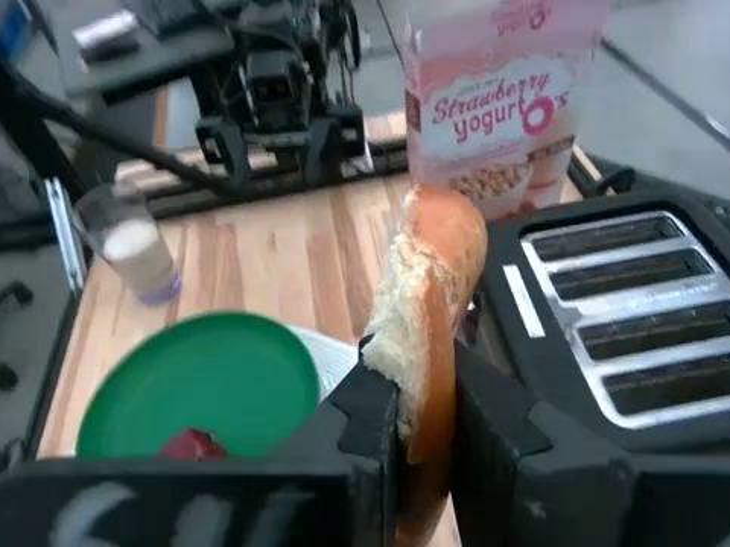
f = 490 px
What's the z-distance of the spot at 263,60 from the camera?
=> 0.522 metres
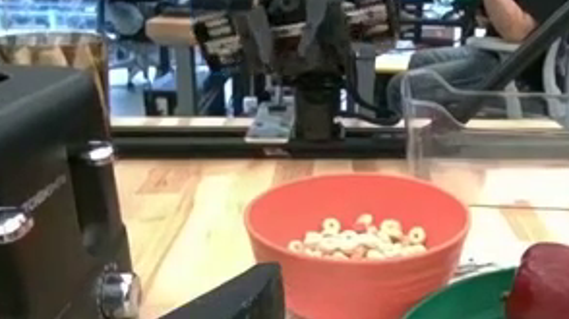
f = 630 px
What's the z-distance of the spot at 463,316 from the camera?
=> 0.365 metres
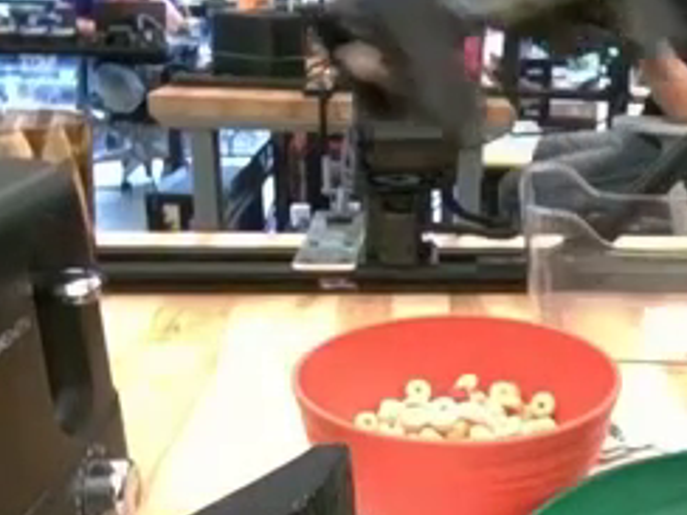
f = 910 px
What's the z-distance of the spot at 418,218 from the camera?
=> 0.756 metres
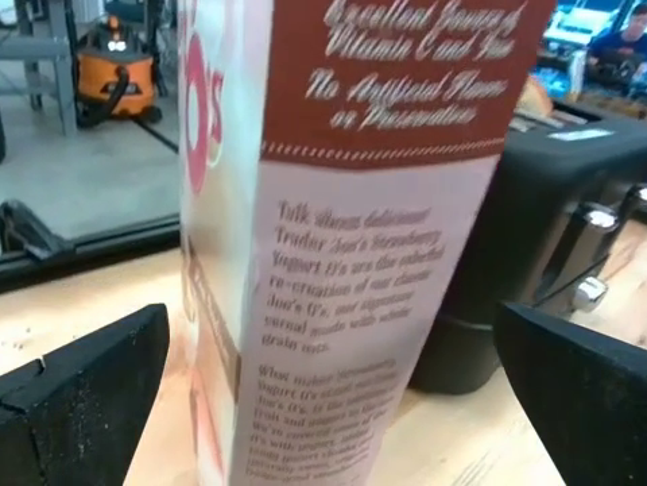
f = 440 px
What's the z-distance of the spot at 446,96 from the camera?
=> 0.077 metres
